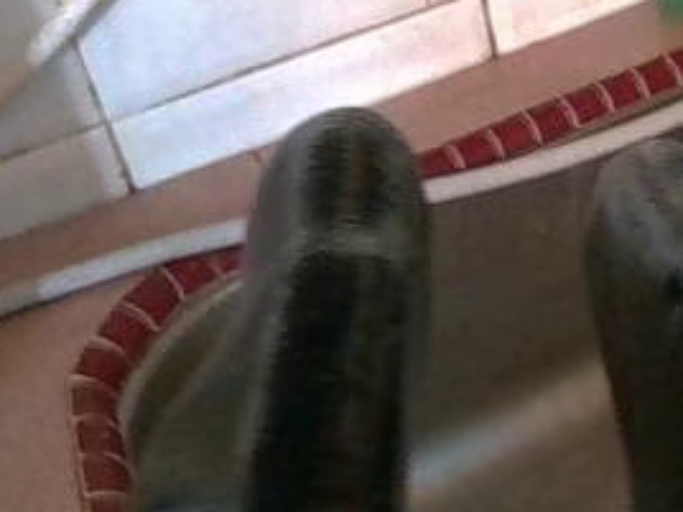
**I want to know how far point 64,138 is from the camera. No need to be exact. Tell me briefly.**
Point 64,138 sits 48cm from the camera.

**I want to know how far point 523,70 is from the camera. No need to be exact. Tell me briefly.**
Point 523,70 sits 52cm from the camera.

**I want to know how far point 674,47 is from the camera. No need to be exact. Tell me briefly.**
Point 674,47 sits 50cm from the camera.

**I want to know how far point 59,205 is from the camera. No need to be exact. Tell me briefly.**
Point 59,205 sits 49cm from the camera.

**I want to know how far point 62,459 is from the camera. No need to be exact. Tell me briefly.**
Point 62,459 sits 36cm from the camera.

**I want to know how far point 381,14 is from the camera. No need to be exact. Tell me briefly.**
Point 381,14 sits 50cm from the camera.

